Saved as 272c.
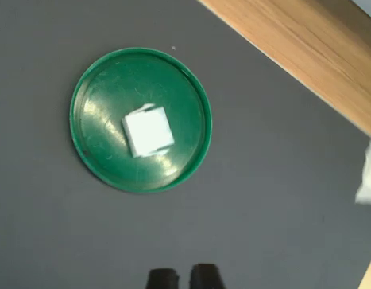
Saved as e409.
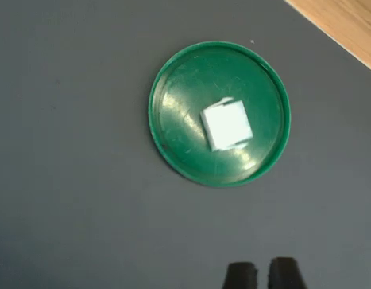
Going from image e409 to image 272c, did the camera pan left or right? right
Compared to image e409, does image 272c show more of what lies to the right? yes
